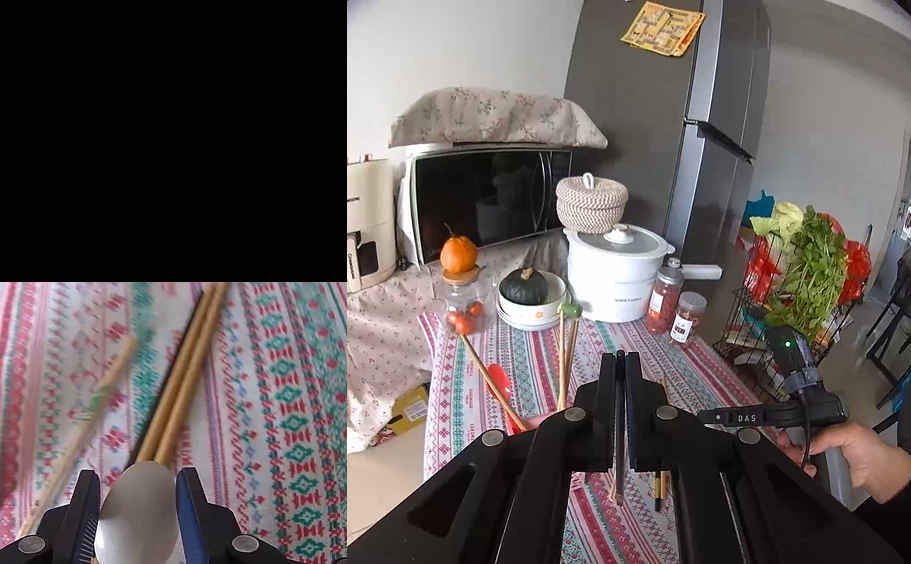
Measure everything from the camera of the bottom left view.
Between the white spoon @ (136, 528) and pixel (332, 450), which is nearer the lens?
the white spoon @ (136, 528)
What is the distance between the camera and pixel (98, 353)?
26 cm
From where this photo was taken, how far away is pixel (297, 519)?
18 cm
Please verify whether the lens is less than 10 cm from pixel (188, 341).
nope
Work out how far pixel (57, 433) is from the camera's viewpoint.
25 cm
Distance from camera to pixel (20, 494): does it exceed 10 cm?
yep
